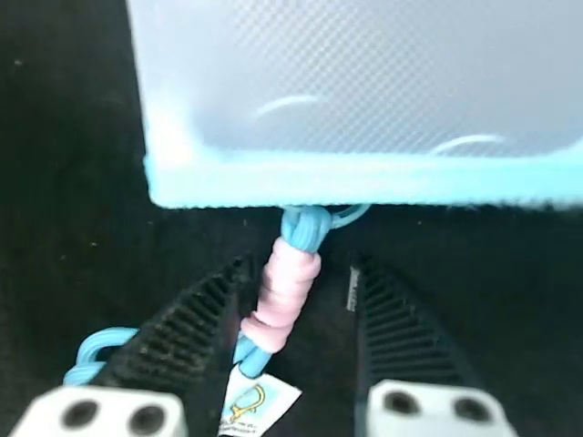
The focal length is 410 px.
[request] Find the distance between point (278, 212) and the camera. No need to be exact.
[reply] 13 centimeters
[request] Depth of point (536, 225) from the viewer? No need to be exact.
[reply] 13 centimeters
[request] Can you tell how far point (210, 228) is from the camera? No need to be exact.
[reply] 14 centimeters
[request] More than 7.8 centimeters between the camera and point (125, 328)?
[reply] yes
